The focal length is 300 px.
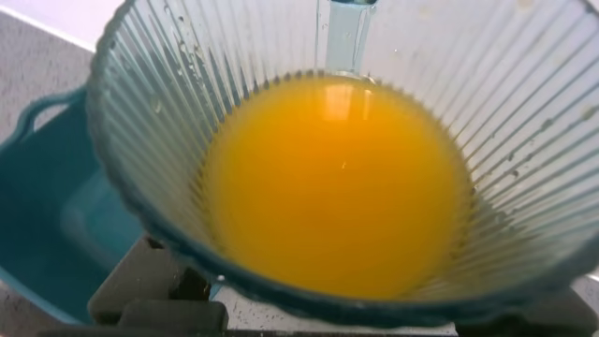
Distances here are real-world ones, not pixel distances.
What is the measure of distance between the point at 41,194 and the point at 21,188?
0.060ft

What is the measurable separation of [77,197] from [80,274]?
88 mm

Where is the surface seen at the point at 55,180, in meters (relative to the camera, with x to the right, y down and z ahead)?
(-0.222, 0.008, 0.276)

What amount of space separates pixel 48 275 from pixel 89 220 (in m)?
0.086

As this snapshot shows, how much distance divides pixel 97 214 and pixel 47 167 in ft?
0.210

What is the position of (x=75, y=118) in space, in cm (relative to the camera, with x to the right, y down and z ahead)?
(-20.3, -4.9, 27.6)

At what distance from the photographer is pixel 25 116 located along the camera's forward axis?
0.256 metres

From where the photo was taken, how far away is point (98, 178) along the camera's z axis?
1.027ft

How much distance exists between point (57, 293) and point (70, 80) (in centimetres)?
28.4

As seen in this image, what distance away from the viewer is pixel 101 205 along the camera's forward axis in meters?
0.310

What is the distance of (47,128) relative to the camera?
0.259m

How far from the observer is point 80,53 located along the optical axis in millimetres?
398

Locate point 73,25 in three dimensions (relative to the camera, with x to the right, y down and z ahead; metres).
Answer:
(-0.283, -0.185, 0.380)

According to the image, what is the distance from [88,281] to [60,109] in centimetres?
15.3

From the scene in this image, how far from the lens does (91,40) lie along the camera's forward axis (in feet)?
1.277

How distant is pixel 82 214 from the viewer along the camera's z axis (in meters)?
0.298

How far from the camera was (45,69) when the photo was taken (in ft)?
1.237

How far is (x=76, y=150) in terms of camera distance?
285 mm
